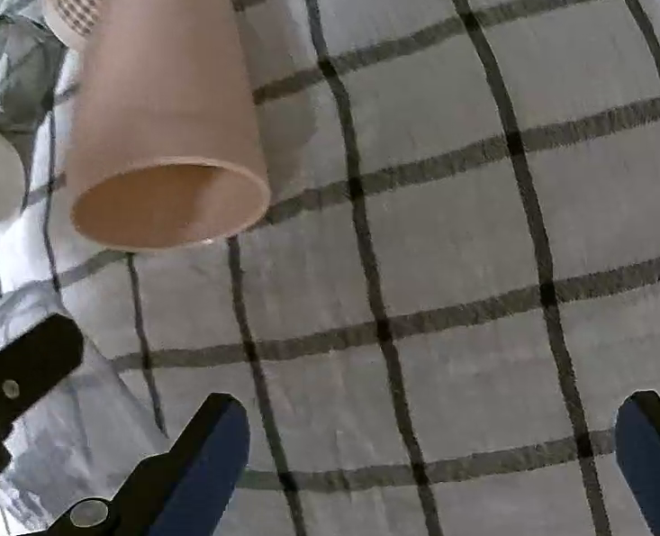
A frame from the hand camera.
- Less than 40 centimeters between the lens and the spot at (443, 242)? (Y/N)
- Y
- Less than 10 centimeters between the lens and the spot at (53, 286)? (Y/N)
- N
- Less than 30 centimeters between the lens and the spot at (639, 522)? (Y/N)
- Y
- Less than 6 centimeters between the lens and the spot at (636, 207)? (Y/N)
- N
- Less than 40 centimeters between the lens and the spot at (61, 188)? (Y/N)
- Y
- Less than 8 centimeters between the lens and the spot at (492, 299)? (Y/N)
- N
